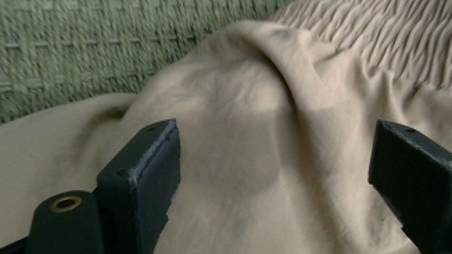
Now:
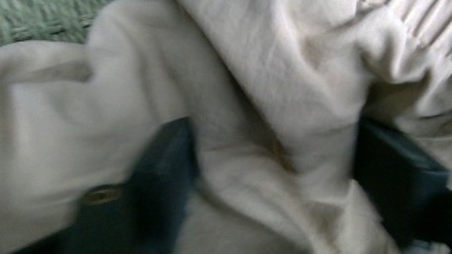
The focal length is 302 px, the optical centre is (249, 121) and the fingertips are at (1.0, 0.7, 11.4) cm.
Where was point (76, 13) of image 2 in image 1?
[124, 66]
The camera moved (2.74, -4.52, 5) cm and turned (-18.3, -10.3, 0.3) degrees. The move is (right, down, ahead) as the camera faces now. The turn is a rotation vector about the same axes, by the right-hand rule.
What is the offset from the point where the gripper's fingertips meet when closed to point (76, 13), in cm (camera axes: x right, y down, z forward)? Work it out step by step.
In image 1: (124, 66)
Lens distortion: small
With the camera's turn undone = (124, 66) rotated by (18.3, 10.3, -0.3) degrees = (173, -36)
Parallax in x = 173 - 76 = 97 px
Pixels from centre = 173 - 249 = -76 px
Depth = (focal length * move right - pixels from centre * move ahead) / parallax = (302 * 2.74 - (-76) * 5) / 97 = (827.48 - (-380)) / 97 = 1207.48 / 97 = 12.4 cm
Right of the camera = (x - centre x) * depth / focal length = (76 - 249) * 12.4 / 302 = -7.1 cm
Down from the camera = (y - centre y) * depth / focal length = (13 - 121) * 12.4 / 302 = -4.4 cm
From the fingertips = (right, down, depth) - fingertips = (-7.1, -4.4, 12.4) - (1.0, 0.7, 11.4) = (-8.1, -5.1, 1.0) cm
Would closing now pinch that exact spot? no
